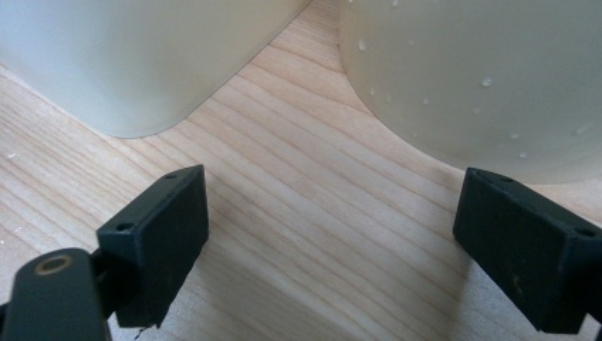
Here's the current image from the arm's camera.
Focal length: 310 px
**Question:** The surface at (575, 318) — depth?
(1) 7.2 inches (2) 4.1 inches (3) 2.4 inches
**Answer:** (3) 2.4 inches

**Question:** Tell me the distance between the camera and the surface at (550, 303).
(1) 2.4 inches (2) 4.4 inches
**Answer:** (1) 2.4 inches

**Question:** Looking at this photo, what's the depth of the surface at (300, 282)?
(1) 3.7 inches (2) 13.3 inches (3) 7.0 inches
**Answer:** (1) 3.7 inches

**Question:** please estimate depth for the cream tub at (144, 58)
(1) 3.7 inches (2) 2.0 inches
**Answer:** (1) 3.7 inches

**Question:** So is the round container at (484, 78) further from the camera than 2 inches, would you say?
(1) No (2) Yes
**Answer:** (2) Yes

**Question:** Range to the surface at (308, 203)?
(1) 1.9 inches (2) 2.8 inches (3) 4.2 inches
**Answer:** (3) 4.2 inches

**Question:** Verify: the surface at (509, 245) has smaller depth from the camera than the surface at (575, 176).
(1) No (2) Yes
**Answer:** (2) Yes

